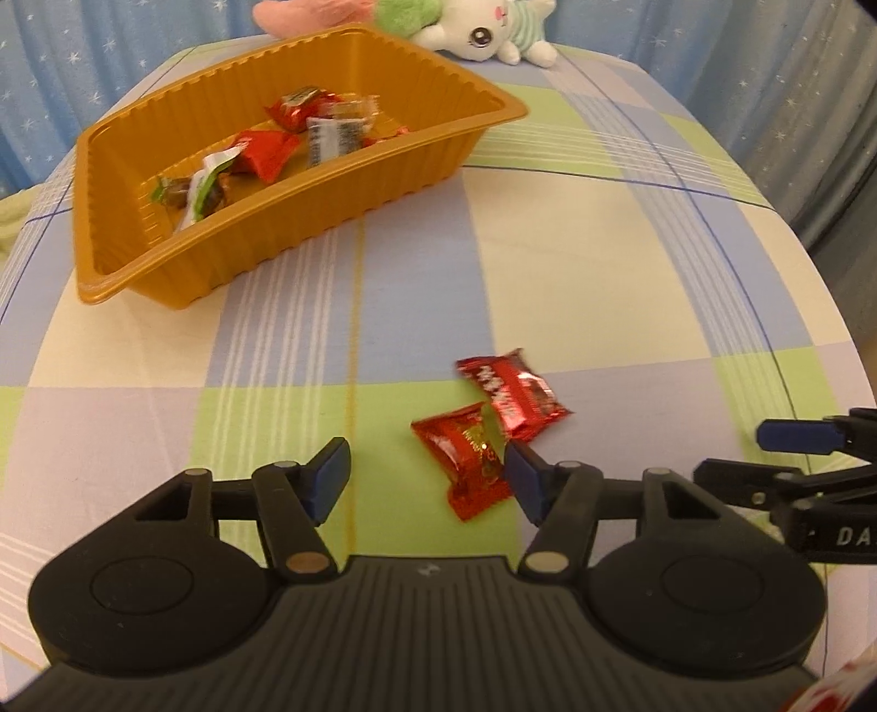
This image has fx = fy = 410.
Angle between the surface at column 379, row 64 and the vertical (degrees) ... 12°
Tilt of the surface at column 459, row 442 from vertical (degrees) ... 85°
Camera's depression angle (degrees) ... 61°
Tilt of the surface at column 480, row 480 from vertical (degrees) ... 57°
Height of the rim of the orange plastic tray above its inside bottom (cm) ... 6.2 centimeters
